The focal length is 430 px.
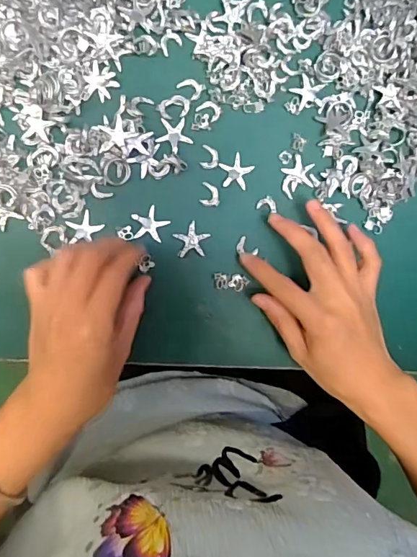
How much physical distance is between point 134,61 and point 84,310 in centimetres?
19.6

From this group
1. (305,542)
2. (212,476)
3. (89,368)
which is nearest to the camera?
(305,542)

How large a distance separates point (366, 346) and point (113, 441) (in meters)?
0.244

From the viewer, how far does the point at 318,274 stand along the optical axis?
1.049 feet

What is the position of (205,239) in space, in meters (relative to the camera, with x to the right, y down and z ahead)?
(-0.002, -0.032, 0.345)

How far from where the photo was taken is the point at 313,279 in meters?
0.322

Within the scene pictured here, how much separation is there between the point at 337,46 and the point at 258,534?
343mm

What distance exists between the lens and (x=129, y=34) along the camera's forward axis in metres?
0.314

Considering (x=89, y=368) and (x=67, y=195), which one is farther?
(x=67, y=195)

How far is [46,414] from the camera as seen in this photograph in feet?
0.947

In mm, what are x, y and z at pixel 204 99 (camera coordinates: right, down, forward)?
(-3, -142, 334)

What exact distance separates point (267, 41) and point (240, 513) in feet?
1.076

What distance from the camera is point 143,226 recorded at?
33.6 cm

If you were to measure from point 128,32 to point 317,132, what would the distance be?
0.557 feet

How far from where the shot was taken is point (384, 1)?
1.136ft

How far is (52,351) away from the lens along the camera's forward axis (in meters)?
0.271

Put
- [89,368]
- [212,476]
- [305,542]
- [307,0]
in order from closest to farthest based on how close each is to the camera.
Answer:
[305,542] < [89,368] < [212,476] < [307,0]

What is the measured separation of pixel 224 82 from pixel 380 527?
0.999 feet

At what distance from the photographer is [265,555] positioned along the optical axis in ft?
0.699

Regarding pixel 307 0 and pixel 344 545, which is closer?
pixel 344 545

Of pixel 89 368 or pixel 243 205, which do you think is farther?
pixel 243 205

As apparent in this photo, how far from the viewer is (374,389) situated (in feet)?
1.070

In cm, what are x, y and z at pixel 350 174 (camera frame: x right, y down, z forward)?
(11.7, -8.7, 35.9)
